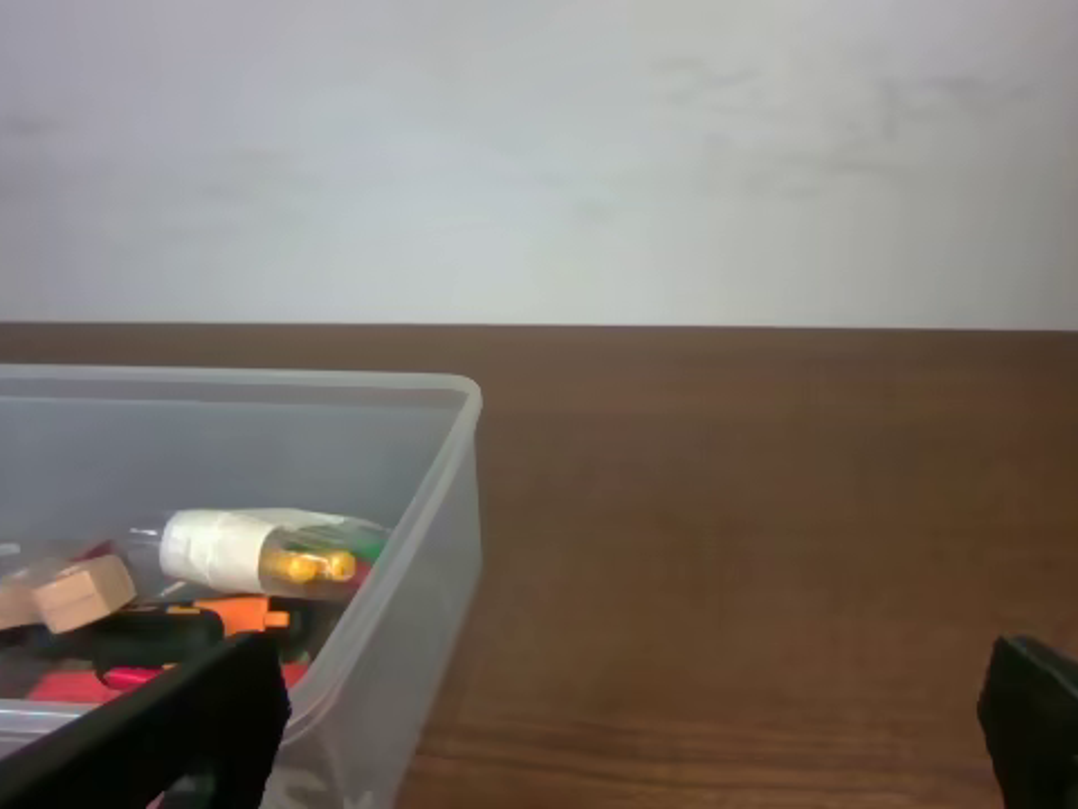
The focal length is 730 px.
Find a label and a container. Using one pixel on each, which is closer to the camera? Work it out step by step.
Label: at (214, 540), depth ≈ 29.8 cm
Container: at (59, 450), depth ≈ 36.3 cm
Depths: 29.8 < 36.3
Closer: label
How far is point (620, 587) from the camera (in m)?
0.352
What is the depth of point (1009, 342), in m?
0.582
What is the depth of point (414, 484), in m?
0.347
